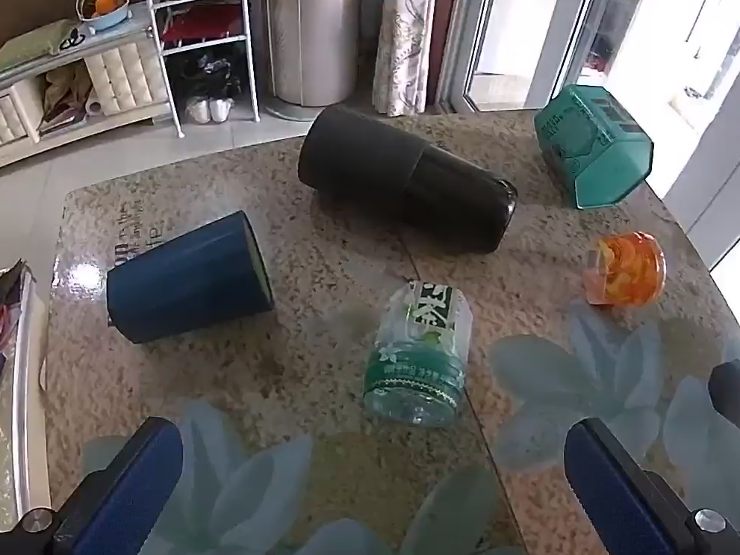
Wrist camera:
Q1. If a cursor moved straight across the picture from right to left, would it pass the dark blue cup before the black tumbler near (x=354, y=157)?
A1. no

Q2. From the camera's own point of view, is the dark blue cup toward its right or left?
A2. left

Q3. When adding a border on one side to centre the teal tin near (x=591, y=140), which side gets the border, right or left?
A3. right

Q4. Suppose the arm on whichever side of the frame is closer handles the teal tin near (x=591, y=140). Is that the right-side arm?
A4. yes

